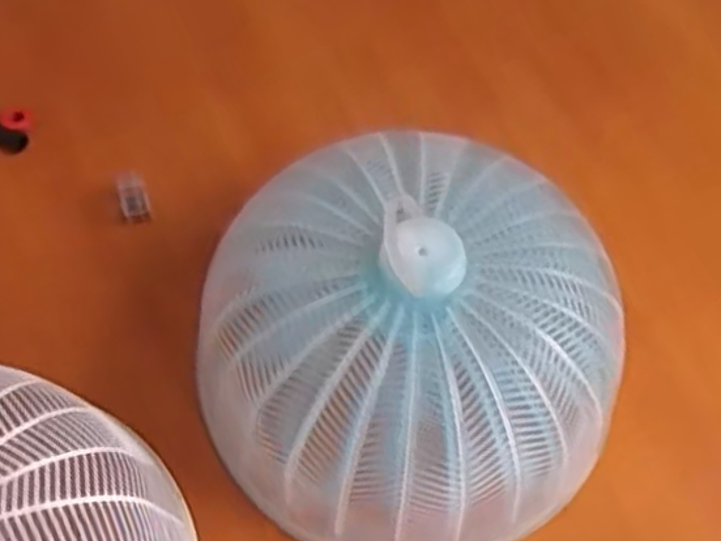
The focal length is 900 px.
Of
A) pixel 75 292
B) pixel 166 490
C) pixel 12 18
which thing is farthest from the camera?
pixel 12 18

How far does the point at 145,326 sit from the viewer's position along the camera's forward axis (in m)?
0.571

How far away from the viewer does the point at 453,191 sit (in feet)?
1.566

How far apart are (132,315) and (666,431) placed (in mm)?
342

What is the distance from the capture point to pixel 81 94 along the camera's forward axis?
0.639m

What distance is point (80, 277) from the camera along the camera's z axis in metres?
0.572

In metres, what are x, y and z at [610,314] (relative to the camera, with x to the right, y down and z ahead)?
(0.131, 0.023, 0.475)

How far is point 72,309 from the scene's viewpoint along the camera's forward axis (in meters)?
0.563

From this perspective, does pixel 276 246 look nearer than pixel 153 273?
Yes

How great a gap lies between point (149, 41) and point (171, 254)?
17.7 centimetres

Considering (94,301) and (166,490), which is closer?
(166,490)

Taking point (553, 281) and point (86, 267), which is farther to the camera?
point (86, 267)

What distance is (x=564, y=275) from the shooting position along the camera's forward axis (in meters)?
0.459

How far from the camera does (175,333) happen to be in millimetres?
575

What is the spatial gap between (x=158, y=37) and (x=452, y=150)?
0.283 metres

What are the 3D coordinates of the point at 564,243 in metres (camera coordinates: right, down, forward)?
(0.104, -0.013, 0.463)

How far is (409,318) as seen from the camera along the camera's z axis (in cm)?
43.4

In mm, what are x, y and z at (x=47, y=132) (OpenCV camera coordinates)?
(-219, -96, 626)

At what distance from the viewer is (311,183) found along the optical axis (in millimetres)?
489

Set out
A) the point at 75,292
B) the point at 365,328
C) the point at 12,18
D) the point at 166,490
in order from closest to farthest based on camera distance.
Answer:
the point at 365,328
the point at 166,490
the point at 75,292
the point at 12,18

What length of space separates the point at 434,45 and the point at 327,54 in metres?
0.084

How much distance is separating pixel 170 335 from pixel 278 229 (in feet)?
0.470

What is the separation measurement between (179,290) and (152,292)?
18 millimetres
